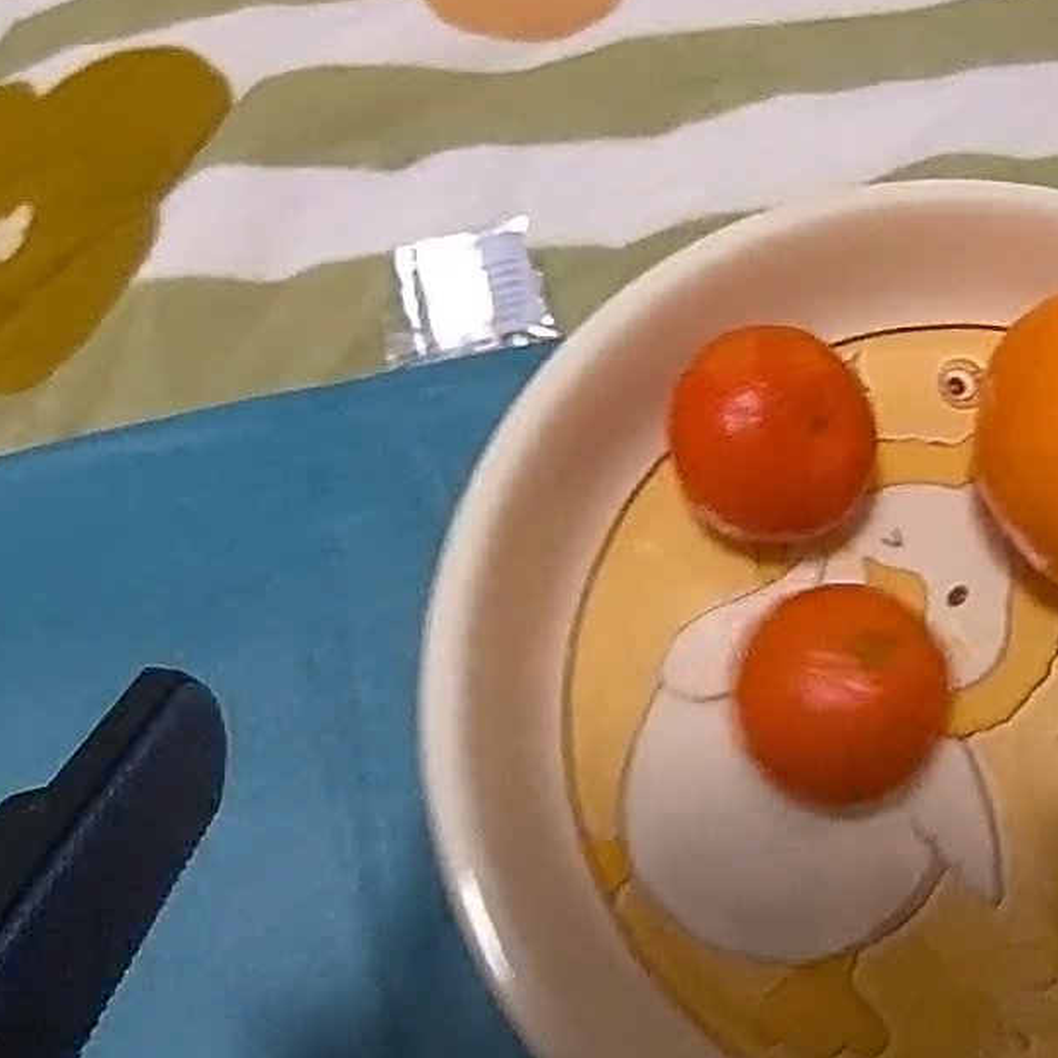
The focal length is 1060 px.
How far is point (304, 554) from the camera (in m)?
0.205
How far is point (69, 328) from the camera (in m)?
0.445
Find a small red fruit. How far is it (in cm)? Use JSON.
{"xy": [767, 410], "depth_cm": 17.7}
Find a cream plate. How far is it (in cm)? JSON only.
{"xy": [930, 1029], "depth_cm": 14.9}
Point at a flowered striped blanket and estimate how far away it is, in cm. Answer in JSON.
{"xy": [54, 108], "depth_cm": 52.7}
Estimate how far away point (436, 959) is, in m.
0.161
